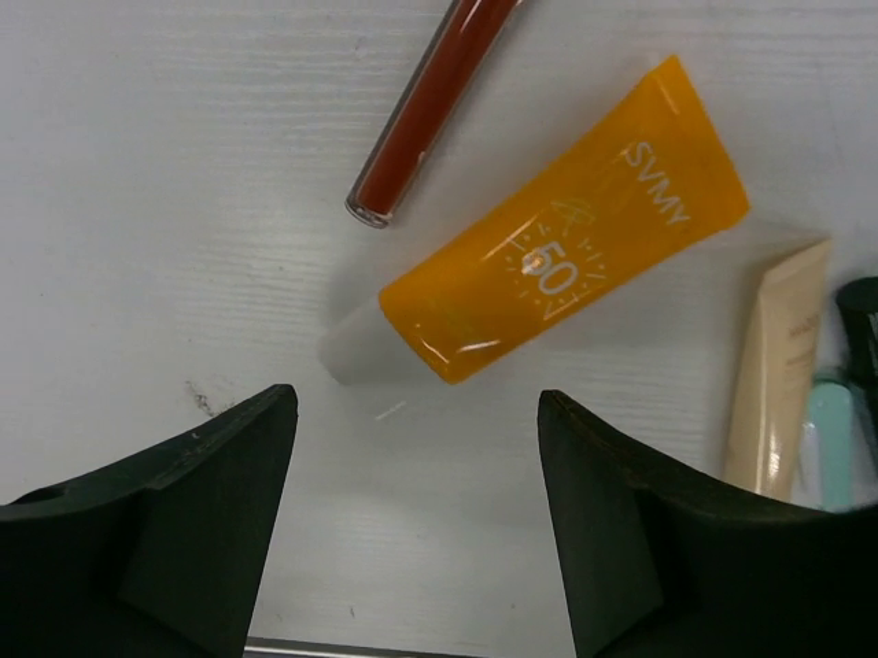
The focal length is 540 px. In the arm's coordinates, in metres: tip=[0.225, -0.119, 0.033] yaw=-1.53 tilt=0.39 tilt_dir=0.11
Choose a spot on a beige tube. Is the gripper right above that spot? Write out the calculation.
Beige tube: at (775, 376)
Going straight down, the gripper lands at: (417, 358)
Gap right in the picture ≈ 0.099 m
Gap up in the picture ≈ 0.009 m (as if seen from straight overhead; perspective puts the point's pixel below the landing spot)
Picture right, in the arm's axes = (cos(yaw), sin(yaw)) = (cos(-1.53), sin(-1.53)) = (0.041, -0.999)
Picture up, in the arm's axes = (-sin(yaw), cos(yaw)) = (0.999, 0.041)
Move = gap right × picture right + gap up × picture up = 0.099 × (0.041, -0.999) + 0.009 × (0.999, 0.041) = (0.013, -0.099) m
Target = tip + move = (0.225, -0.119) + (0.013, -0.099) = (0.238, -0.218) m
Distance to move = √(0.013² + (-0.099)²) = 0.100 m
Lined up (within 0.02 m)? 0.100 ≥ 0.02, so no
